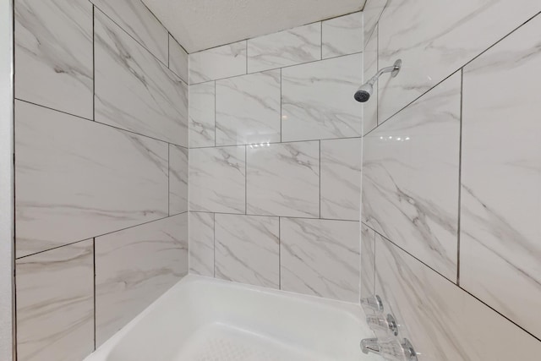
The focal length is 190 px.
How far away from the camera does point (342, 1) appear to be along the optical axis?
0.96m

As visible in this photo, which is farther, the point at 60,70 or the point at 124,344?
the point at 124,344

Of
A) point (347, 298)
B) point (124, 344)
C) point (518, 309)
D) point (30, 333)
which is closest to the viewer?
point (518, 309)

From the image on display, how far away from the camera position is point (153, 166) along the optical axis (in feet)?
3.42

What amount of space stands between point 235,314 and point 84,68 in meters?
1.46

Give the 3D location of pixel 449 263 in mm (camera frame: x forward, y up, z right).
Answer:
(395, -175, 378)

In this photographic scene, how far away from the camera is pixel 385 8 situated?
74 cm

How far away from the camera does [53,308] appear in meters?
0.62

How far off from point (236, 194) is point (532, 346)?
1143mm

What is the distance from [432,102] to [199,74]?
1343 millimetres

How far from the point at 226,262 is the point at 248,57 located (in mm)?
1346

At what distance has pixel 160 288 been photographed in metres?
1.09

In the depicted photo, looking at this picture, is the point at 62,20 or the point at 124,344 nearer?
the point at 62,20

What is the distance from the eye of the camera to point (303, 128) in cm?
111

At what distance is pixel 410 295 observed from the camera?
0.55 meters

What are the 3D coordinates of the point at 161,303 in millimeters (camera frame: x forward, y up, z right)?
(1048, -692, -609)

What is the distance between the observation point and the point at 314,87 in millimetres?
1095

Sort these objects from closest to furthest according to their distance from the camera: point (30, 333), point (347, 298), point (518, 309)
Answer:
point (518, 309)
point (30, 333)
point (347, 298)

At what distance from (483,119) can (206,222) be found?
4.34 ft

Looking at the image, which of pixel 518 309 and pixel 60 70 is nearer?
pixel 518 309

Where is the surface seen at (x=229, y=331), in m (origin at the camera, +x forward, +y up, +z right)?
(1.18, -0.95, -0.26)

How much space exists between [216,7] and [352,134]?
987mm

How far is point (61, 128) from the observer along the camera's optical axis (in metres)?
0.65
